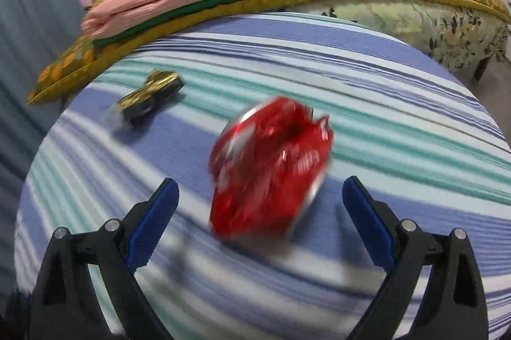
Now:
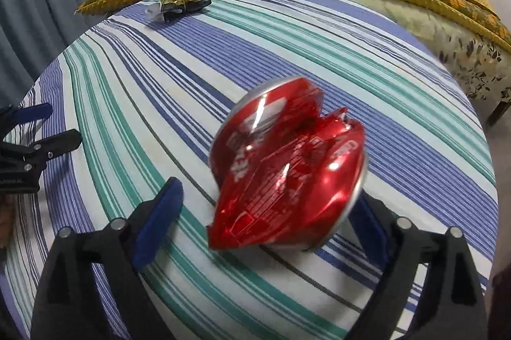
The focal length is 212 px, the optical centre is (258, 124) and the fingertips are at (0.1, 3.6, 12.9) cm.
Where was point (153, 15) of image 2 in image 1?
[115, 127]
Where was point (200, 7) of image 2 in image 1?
[173, 94]
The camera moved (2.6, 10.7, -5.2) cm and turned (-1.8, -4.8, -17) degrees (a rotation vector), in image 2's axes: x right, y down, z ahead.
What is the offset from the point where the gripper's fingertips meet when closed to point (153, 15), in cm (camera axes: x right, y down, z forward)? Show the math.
Same point in image 1: (115, 127)
Lens distortion: too large to triangulate
Depth ≈ 23.5 cm
Right of the camera ≈ -14.4 cm
Down from the camera ≈ -14.9 cm
From the fingertips = (right, down, depth) − fingertips = (-14.4, -14.9, 23.5) − (0.1, 3.6, 12.9) = (-14.5, -18.5, 10.6) cm
Would closing now pinch that exact spot? no
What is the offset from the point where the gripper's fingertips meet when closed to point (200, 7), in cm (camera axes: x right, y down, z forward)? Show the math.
Same point in image 1: (173, 94)
Lens distortion: too large to triangulate
Depth ≈ 25.9 cm
Right of the camera ≈ -8.2 cm
Down from the camera ≈ -16.6 cm
From the fingertips = (right, down, depth) − fingertips = (-8.2, -16.6, 25.9) − (0.1, 3.6, 12.9) = (-8.3, -20.2, 13.0) cm
Would closing now pinch that exact spot? no
